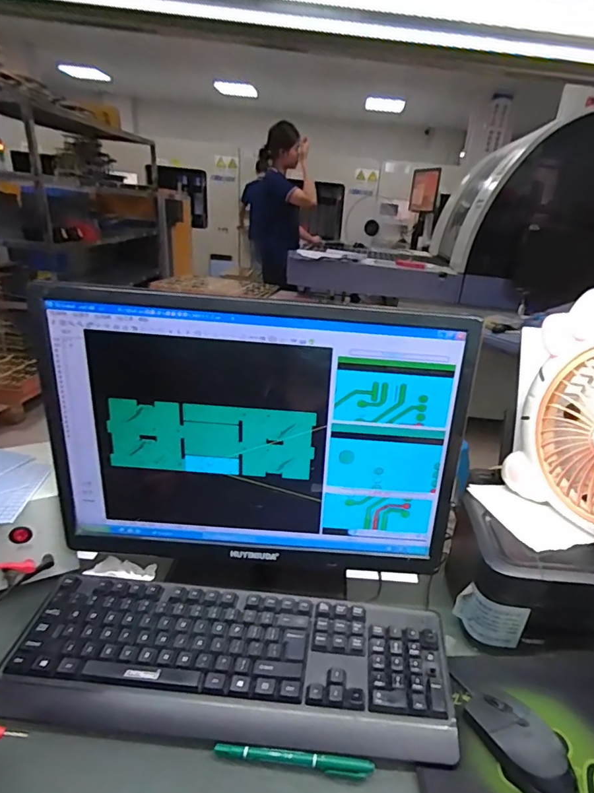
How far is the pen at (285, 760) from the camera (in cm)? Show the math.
Edge pixels: (213, 749), (374, 772)
True size across the view: about 14.3 cm
Size in the image = sqrt((374 - 213)^2 + (772 - 749)^2) = 163 px
Focal length: about 480 px
Depth = focal length * true size / size in the image = 480 * 14.3 / 163 = 42.1 cm
